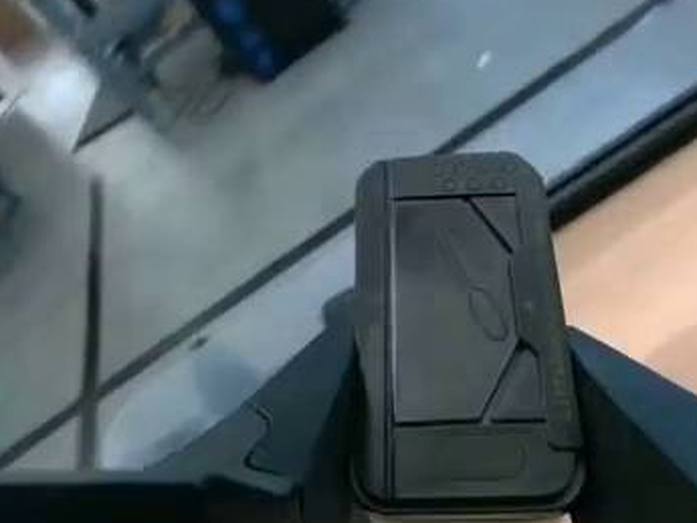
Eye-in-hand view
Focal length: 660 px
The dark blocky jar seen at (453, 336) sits 90 mm from the camera.
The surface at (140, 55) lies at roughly 2884 mm from the camera.
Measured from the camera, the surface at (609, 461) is 78 mm away.
